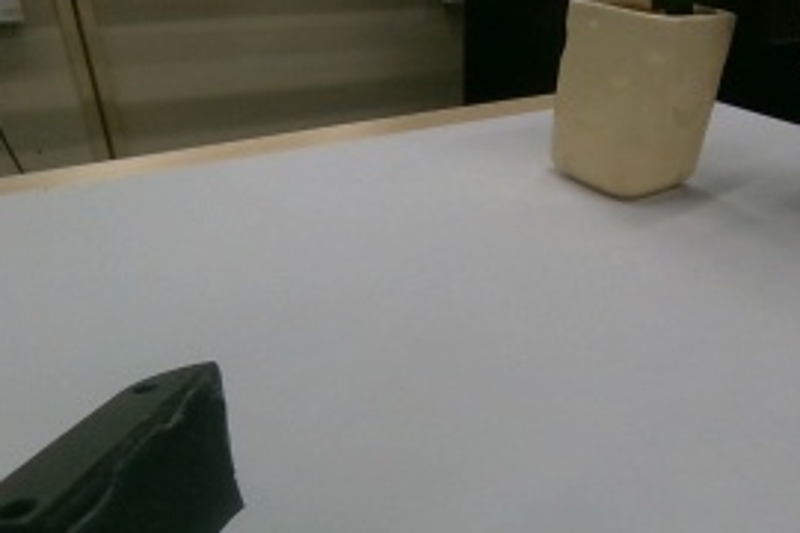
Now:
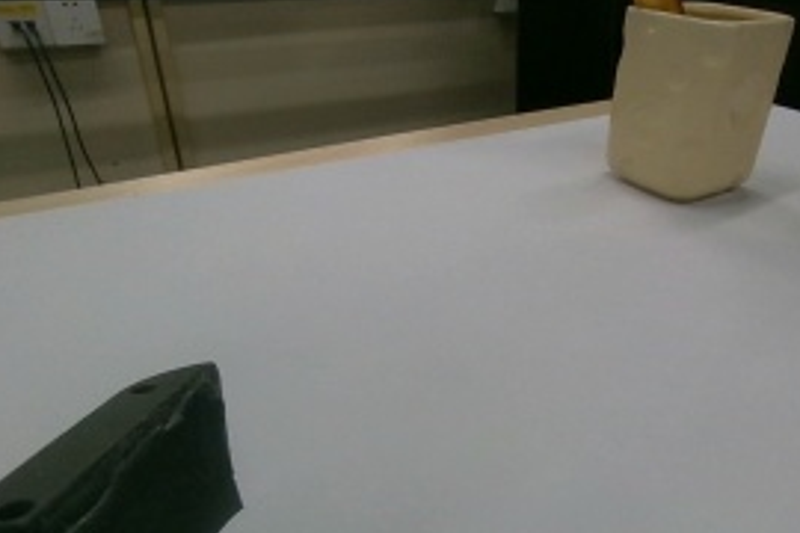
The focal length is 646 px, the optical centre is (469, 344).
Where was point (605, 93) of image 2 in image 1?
[550, 87]
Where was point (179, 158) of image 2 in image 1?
[110, 146]
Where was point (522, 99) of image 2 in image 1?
[469, 91]
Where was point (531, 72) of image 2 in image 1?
[478, 64]
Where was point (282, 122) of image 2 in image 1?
[221, 111]
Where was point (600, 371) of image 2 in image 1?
[543, 377]
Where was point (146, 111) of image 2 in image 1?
[73, 95]
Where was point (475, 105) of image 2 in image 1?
[421, 96]
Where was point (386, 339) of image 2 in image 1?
[319, 345]
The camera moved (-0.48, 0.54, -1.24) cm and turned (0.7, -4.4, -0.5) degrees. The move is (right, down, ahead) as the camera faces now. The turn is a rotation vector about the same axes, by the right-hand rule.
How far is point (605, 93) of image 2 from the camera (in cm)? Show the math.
In image 1: (550, 87)
Lens distortion: small
Without the rotation = (550, 87) rotated by (-0.7, 4.4, 0.5) degrees = (603, 94)
Parallax in x = 603 - 605 = -2 px, too small to triangulate
Depth: about 126.8 cm
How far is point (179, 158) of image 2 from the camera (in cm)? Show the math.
In image 1: (110, 146)
Lens distortion: small
Without the rotation = (110, 146) rotated by (-0.7, 4.4, 0.5) degrees = (175, 159)
Parallax in x = 175 - 179 = -4 px, too small to triangulate
Depth: about 143.2 cm
